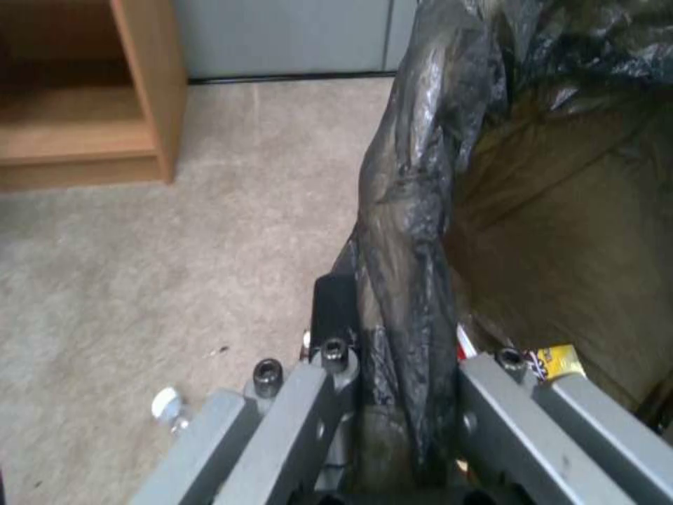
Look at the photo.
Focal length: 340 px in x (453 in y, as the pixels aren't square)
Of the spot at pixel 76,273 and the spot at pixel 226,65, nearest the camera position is the spot at pixel 76,273.
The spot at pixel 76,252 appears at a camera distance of 68.0 centimeters.
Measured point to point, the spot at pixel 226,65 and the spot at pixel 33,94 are 46.6 centimeters apart.
